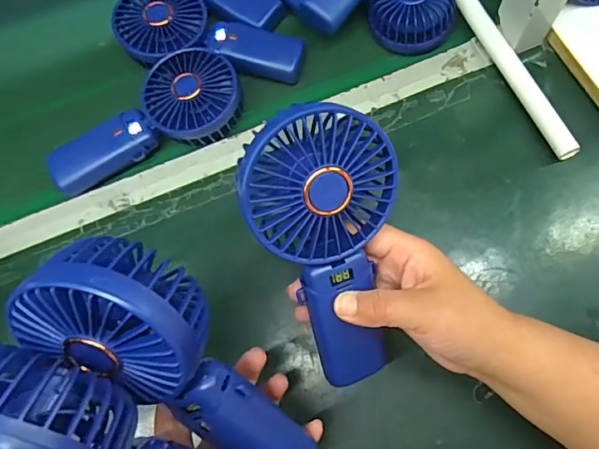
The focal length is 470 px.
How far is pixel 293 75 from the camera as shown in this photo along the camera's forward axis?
0.451m

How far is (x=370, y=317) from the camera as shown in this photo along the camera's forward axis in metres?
0.271

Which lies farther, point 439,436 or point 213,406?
point 439,436

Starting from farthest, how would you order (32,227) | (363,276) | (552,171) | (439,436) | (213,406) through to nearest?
(32,227), (552,171), (439,436), (363,276), (213,406)

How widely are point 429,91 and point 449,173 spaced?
0.276ft

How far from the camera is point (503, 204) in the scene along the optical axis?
410mm

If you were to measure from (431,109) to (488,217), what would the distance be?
0.116 metres

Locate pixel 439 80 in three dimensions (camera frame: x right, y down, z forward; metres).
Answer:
(0.140, -0.145, 0.448)

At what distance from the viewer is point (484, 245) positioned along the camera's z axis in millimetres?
402

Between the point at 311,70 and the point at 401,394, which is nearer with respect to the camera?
the point at 401,394

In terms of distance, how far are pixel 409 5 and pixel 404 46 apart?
0.129ft

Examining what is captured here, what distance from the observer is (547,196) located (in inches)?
15.93

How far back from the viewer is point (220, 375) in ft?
0.874

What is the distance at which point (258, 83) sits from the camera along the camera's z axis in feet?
1.532

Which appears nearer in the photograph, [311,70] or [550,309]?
[550,309]

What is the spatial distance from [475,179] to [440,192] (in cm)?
3.6

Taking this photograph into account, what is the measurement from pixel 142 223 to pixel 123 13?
208mm

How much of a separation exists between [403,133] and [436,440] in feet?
0.856

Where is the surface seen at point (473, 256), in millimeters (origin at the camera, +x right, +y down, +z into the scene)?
(152, 27, 400)

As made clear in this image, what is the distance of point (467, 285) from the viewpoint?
27.6cm

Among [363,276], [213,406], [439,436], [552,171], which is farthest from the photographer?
[552,171]

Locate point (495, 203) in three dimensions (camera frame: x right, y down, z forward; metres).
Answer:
(0.179, -0.019, 0.411)

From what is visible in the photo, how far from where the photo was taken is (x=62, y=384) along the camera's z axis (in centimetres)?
22.3
